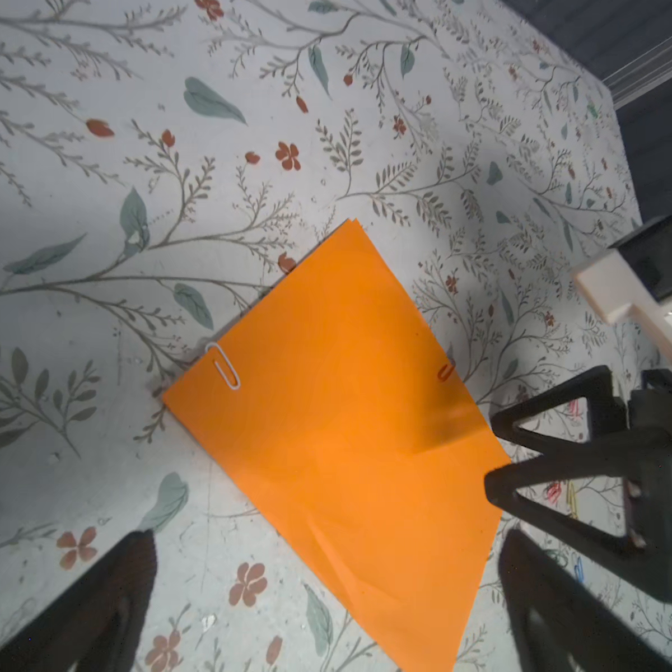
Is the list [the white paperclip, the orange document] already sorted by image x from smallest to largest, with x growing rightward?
yes
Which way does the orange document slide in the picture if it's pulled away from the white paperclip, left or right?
right
